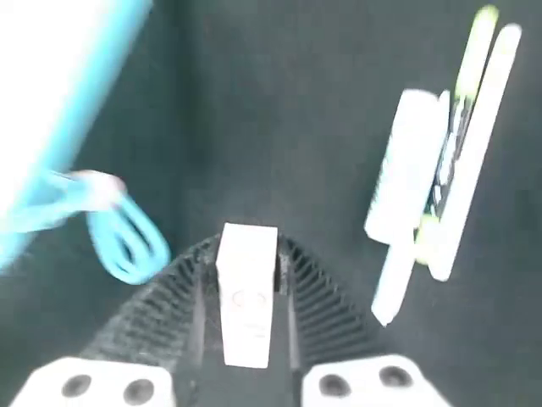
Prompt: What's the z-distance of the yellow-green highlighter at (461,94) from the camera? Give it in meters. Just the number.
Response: 0.225

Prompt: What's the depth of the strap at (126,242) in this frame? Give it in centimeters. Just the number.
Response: 22.0

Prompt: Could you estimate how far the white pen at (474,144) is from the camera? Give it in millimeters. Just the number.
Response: 226

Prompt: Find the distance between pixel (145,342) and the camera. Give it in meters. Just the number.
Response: 0.085

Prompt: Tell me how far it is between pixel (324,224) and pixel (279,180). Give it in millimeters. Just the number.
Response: 39

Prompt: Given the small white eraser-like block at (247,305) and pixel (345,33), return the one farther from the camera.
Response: pixel (345,33)

